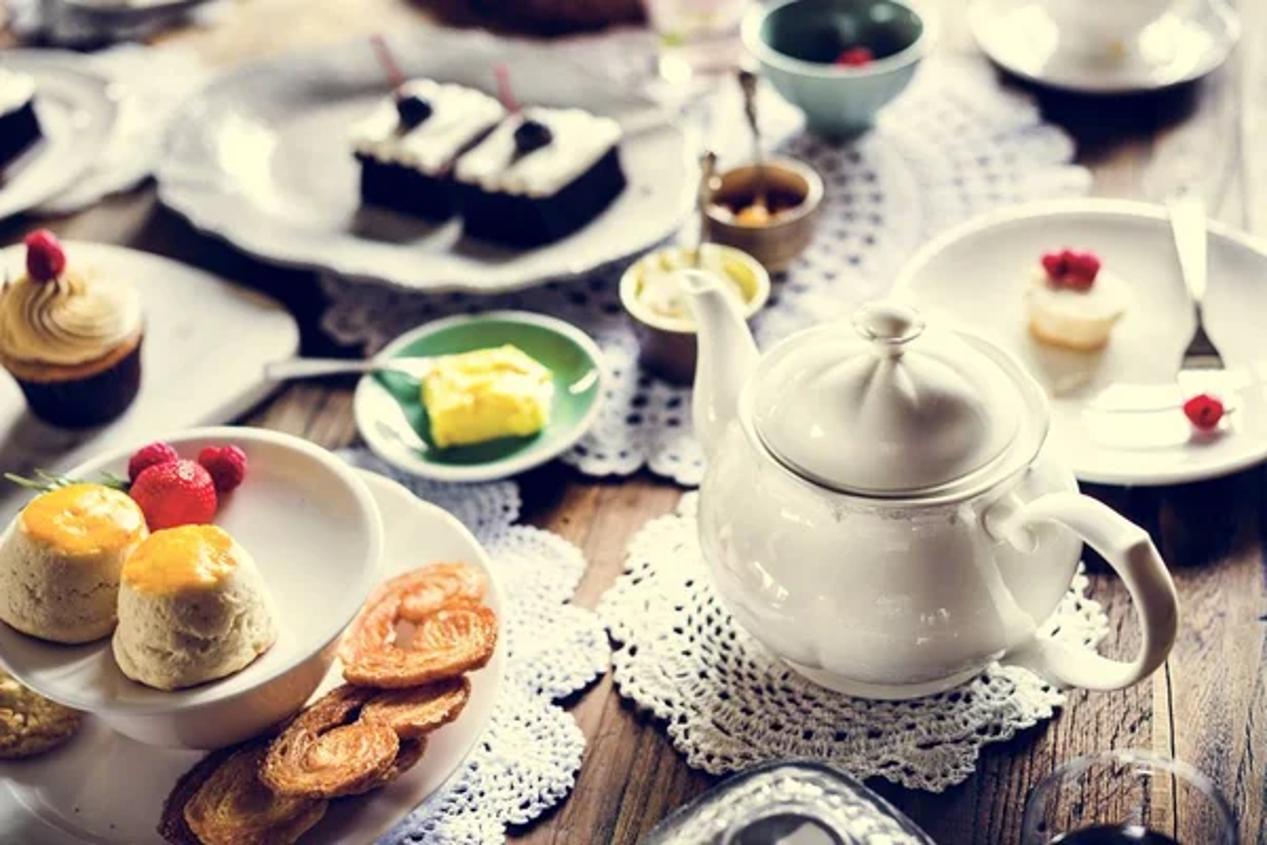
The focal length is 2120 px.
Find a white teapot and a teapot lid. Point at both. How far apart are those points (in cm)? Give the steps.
White teapot: pixel (898, 505), depth ≈ 78.5 cm
Teapot lid: pixel (890, 404), depth ≈ 79.0 cm
Difference across the image ≈ 3.8 cm
Depth difference = 79.0 − 78.5 = 0.5 cm
Total distance = √(difference across the image² + depth difference²) = √(3.8² + 0.5²) = 3.8 cm
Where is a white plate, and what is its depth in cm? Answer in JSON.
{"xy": [313, 186], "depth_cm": 118.0}
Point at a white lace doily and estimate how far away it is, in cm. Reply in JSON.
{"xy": [843, 263], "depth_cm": 110.0}
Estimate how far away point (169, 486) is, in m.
0.861
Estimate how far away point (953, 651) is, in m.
0.811
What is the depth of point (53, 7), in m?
1.384
